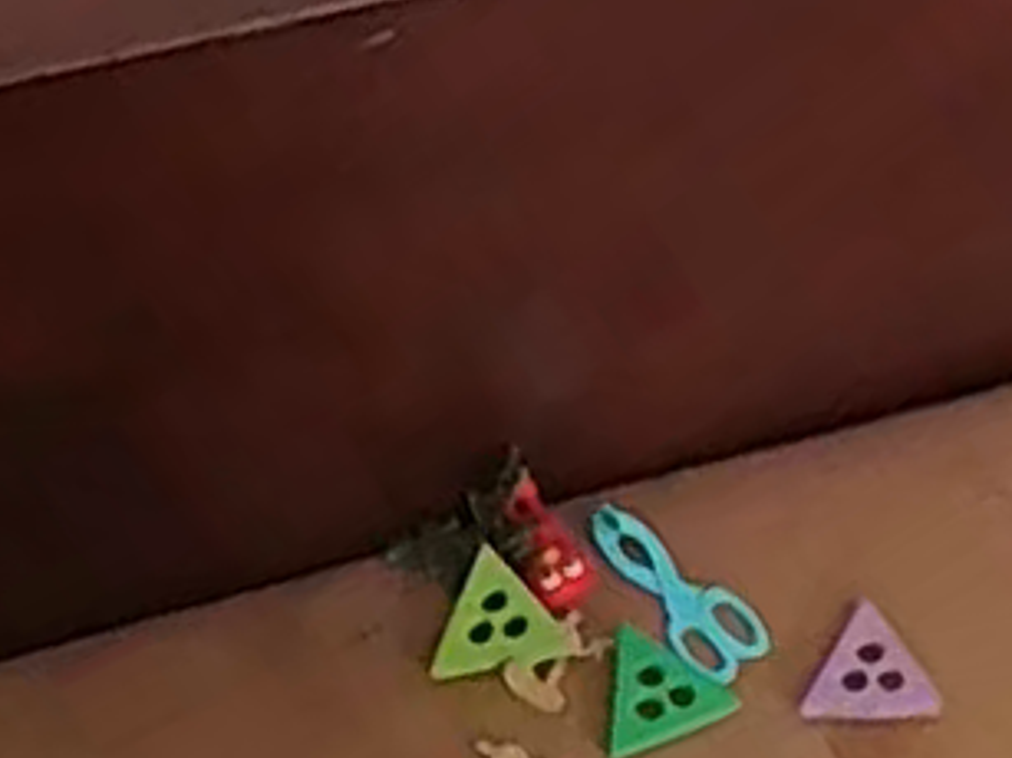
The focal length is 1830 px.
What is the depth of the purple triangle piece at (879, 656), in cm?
71.9
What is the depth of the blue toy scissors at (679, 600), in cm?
73.9
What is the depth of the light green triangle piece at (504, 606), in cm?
72.5
